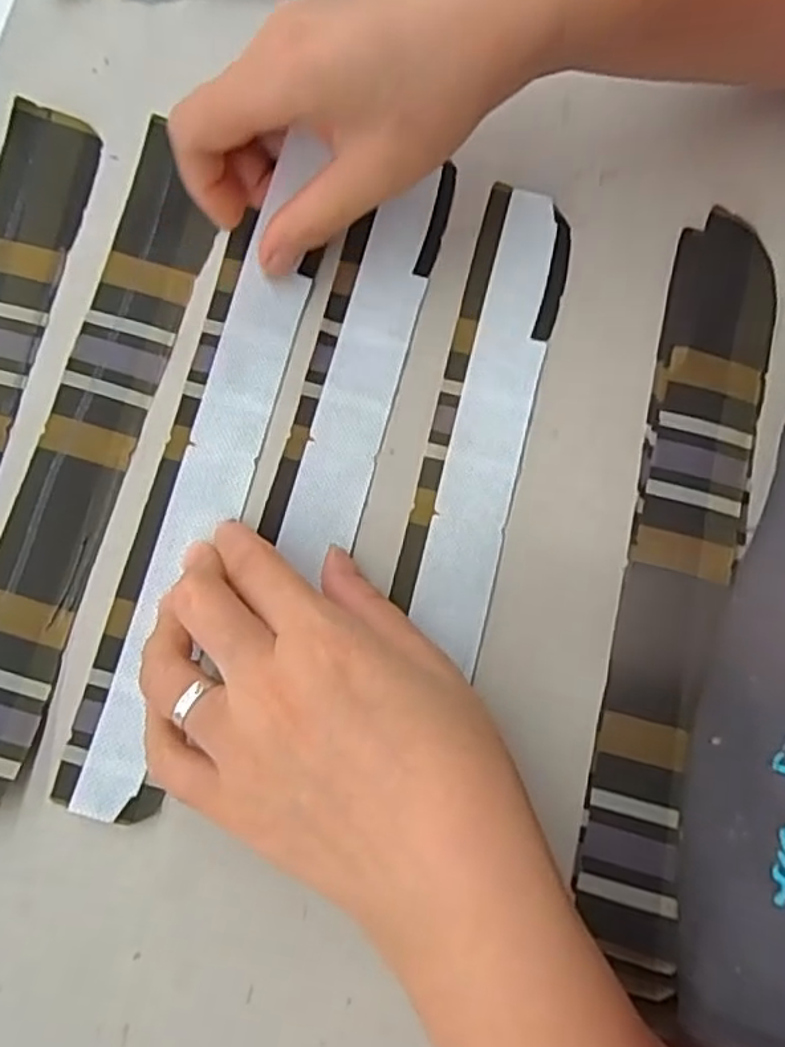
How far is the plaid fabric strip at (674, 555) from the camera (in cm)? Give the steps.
Endpoints: (735, 214), (619, 977)
Physical span ≈ 27.2 cm
Span in the image = sqrt((735 - 619)^2 + (977 - 214)^2) = 772 px
Focal length ≈ 750 px
Depth = focal length * physical span / span in the image = 750 * 27.2 / 772 = 26.4 cm
